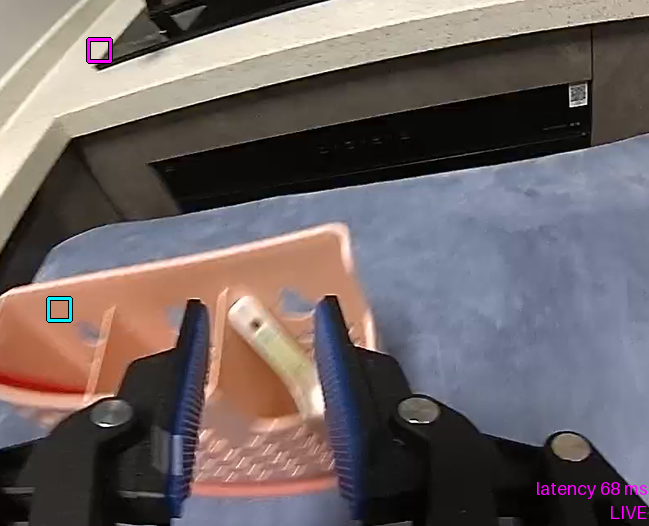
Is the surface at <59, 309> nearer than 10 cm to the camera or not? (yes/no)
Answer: no
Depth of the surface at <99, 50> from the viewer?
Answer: approx. 71.2 cm
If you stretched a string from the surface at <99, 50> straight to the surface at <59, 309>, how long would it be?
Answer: approx. 63.7 cm
